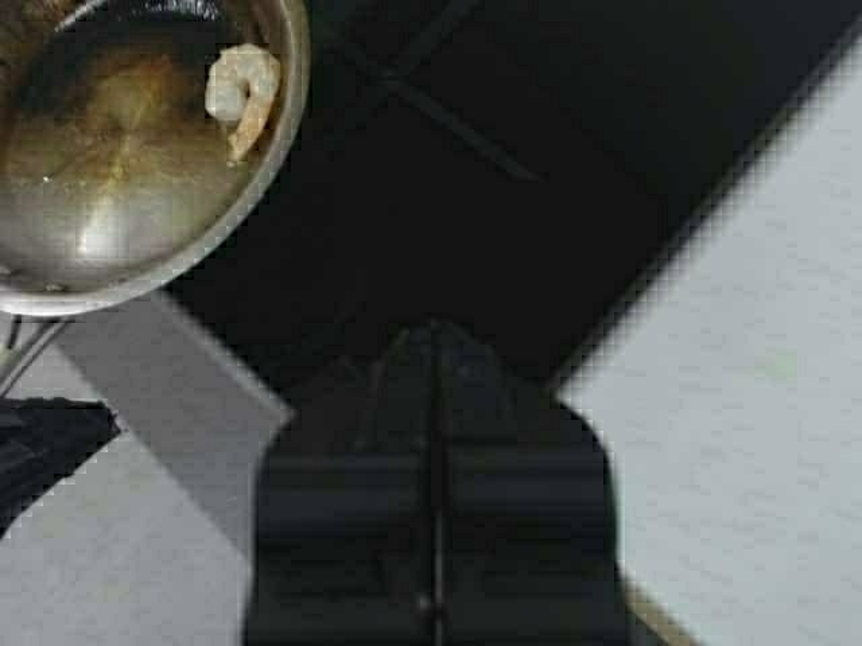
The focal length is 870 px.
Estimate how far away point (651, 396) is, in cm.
39.2
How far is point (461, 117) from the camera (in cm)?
46.2
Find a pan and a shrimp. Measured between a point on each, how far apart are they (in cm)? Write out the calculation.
Pan: at (134, 147), depth ≈ 39.7 cm
Shrimp: at (241, 94), depth ≈ 38.9 cm
Offset across the image ≈ 5.6 cm
Depth offset = 39.7 − 38.9 = 0.8 cm
Total distance = √(offset across the image² + depth offset²) = √(5.6² + 0.8²) = 5.7 cm
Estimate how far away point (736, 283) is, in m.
0.402
